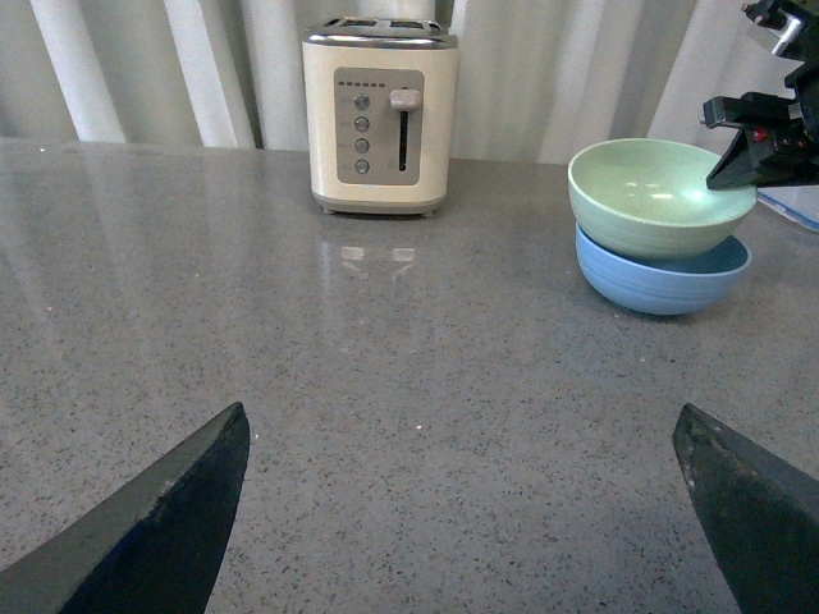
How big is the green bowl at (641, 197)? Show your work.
Actual size ≈ 13.9 cm
Edge pixels: (570, 198), (755, 198)
Apparent size = 755 - 570 = 185 px
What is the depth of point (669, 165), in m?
0.441
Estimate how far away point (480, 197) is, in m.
0.643
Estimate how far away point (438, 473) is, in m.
0.272
